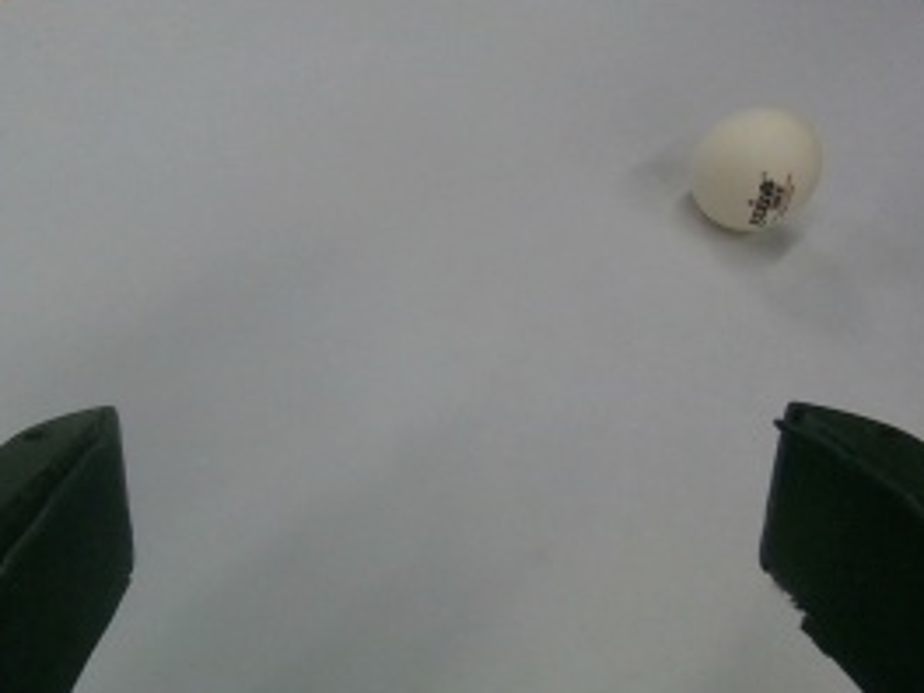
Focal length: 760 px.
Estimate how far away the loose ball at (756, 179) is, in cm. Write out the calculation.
Physical span ≈ 3.8 cm
Endpoints: (756, 110), (756, 229)
Span in pixels = 229 − 110 = 119 px
Depth = focal length × physical span / span in pixels = 760 × 3.8 / 119 = 24.3 cm
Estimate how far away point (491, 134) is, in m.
0.29
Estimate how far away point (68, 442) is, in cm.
7.6
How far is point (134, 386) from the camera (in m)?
0.20
